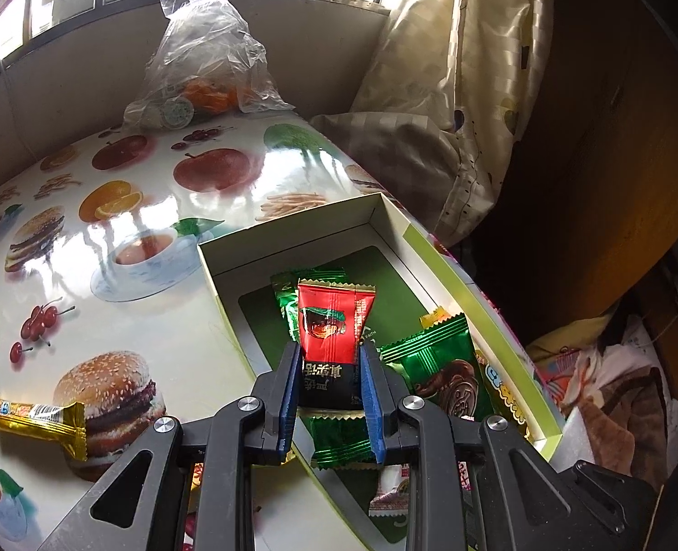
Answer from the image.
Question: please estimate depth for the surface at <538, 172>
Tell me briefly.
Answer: Close to 57.4 centimeters.

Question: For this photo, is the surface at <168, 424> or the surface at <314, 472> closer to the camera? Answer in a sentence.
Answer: The surface at <168, 424> is nearer.

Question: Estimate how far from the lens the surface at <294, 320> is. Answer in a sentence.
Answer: That's 15.6 centimeters.

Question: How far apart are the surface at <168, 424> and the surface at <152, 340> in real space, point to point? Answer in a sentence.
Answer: The distance is about 11.0 centimeters.

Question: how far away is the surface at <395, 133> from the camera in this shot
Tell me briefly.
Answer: Approximately 47.7 centimeters.

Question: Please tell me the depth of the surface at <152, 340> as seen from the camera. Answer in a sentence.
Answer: The surface at <152, 340> sits about 14.6 centimeters away.

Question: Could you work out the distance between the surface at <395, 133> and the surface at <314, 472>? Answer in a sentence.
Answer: I'd say 53.1 centimeters.

